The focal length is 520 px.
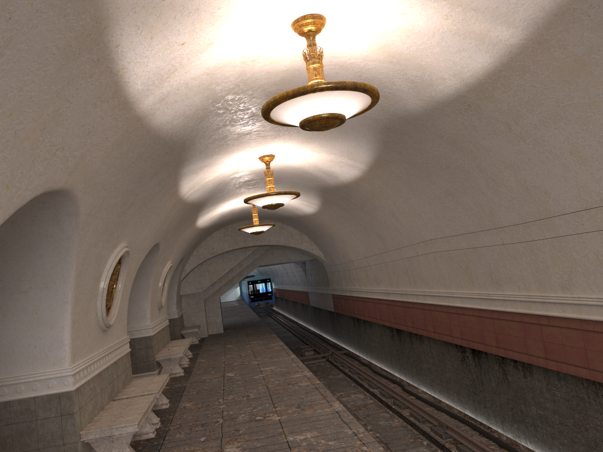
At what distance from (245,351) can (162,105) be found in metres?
10.4

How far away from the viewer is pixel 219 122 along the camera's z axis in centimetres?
645

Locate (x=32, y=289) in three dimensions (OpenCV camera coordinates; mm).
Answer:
(-2849, 669, 5522)

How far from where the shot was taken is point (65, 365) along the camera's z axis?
18.5 ft

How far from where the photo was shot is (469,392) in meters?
9.14

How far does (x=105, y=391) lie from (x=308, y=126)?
4805 mm

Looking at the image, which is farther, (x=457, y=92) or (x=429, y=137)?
(x=429, y=137)

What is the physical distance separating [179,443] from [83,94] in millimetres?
4621

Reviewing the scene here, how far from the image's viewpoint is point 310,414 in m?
7.00

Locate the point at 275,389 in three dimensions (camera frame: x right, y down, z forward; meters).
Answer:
(-0.44, 2.77, 8.83)

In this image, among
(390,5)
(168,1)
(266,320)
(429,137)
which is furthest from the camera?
(266,320)

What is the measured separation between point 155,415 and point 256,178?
5.30m

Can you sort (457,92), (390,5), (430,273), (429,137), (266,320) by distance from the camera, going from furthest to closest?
(266,320)
(430,273)
(429,137)
(457,92)
(390,5)

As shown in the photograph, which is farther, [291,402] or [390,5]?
[291,402]

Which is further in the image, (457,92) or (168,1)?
(457,92)

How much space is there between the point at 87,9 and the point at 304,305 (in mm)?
25800

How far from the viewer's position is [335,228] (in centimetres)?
1469

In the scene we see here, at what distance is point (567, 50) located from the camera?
411cm

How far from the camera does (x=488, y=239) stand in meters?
7.37

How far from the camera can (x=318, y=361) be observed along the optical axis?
17508 mm

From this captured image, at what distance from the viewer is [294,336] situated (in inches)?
1008

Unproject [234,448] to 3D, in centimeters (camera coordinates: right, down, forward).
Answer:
(-77, 256, 601)

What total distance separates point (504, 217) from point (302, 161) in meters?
4.11
